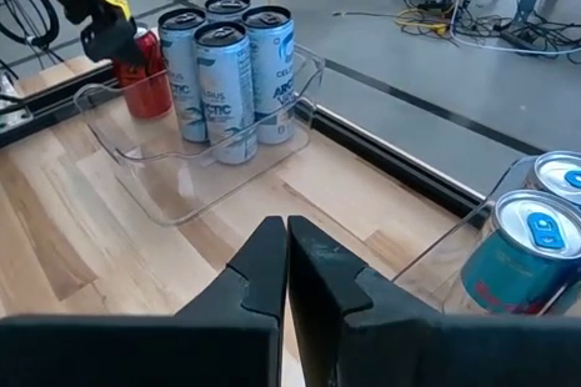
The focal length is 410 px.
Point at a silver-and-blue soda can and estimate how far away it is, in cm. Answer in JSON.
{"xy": [268, 20], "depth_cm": 43.0}
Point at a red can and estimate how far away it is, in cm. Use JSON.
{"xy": [148, 95], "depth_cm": 55.9}
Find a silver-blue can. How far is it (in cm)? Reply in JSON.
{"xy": [526, 261], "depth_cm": 23.4}
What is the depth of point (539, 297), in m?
0.245
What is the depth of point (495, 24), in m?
2.476
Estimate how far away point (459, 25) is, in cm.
251.7
